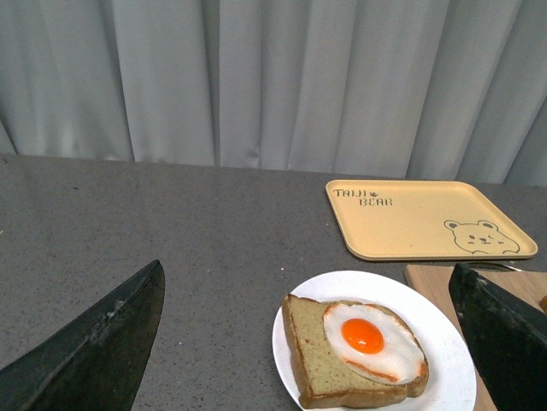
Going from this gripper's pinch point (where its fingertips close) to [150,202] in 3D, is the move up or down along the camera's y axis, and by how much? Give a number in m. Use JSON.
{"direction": "up", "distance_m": 0.033}

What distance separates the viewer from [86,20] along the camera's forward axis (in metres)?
0.58

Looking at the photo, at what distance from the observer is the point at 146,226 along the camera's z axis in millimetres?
544

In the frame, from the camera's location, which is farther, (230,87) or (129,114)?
(129,114)

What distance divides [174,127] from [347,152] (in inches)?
13.99

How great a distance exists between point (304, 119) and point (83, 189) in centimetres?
43.9

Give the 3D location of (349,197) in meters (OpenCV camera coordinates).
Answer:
(0.146, -0.025, 0.654)

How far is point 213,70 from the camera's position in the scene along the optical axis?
630 mm

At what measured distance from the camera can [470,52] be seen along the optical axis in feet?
1.96

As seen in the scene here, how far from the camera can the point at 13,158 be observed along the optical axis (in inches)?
28.69

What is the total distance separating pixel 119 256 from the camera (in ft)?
1.58

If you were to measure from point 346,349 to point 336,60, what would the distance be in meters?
0.48

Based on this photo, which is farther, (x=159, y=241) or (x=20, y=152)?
(x=20, y=152)

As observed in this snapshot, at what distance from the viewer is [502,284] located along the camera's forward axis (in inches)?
18.31

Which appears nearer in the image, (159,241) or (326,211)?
(159,241)

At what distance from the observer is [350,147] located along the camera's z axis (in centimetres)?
69.9

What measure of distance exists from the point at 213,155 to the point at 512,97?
599mm

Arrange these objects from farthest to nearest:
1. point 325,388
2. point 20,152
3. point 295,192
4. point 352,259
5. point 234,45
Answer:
point 20,152
point 295,192
point 234,45
point 352,259
point 325,388

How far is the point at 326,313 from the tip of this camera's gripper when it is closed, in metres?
0.28

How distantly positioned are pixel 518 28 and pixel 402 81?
0.690ft

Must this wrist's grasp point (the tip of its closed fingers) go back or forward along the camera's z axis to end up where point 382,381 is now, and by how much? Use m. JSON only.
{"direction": "forward", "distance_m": 0.206}

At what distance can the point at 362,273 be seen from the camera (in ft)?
1.43

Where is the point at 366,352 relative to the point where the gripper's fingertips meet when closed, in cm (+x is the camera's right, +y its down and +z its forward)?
(7.8, 11.6, 22.1)

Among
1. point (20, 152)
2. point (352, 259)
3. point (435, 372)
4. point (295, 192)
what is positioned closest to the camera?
point (435, 372)

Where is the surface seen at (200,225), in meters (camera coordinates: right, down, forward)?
(-0.118, 0.024, 0.554)

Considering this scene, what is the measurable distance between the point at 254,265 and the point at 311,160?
315 millimetres

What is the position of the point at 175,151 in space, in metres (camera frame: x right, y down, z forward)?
(-0.205, -0.123, 0.717)
